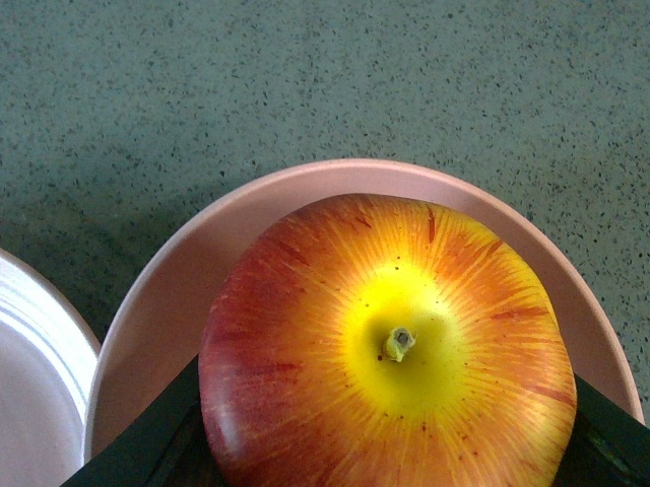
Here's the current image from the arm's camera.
pixel [594, 347] distance from lens ... 11.0 cm
nearest pick (pixel [516, 292], pixel [90, 250]) ... Pixel [516, 292]
d(pixel [26, 293], pixel [28, 327]) ... 1.3 cm
pixel [26, 293] observed depth ... 12.5 cm
